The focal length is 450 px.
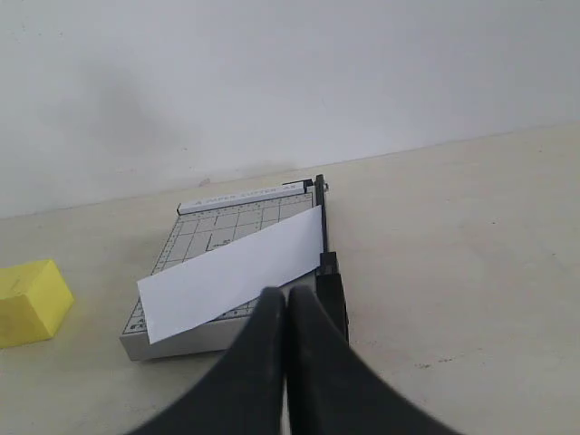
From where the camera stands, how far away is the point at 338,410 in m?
0.07

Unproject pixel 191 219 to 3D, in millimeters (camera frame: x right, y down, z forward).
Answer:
(-119, 26, 548)

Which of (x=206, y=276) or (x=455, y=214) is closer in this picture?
(x=206, y=276)

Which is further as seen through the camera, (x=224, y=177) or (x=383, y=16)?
(x=224, y=177)

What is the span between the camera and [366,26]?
585mm

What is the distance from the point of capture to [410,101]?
63.5cm

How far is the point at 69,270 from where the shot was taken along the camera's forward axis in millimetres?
580

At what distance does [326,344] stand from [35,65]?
0.70 meters

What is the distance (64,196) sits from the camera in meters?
0.75

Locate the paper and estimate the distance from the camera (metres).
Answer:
[231,273], 0.429 metres

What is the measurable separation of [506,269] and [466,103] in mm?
303

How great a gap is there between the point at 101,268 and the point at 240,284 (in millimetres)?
248

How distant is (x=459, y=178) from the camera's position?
56.8cm

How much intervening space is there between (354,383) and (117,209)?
70.3 cm

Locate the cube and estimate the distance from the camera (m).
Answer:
(32, 300), 0.446 m

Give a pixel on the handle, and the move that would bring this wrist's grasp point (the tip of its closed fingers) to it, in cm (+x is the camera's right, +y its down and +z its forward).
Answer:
(333, 292), offset (3.6, 4.2, 23.2)

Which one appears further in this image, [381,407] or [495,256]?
[495,256]

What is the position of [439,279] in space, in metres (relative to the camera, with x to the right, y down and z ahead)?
(0.140, 0.075, 0.416)

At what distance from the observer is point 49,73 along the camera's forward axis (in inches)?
25.42

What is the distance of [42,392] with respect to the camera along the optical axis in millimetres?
401
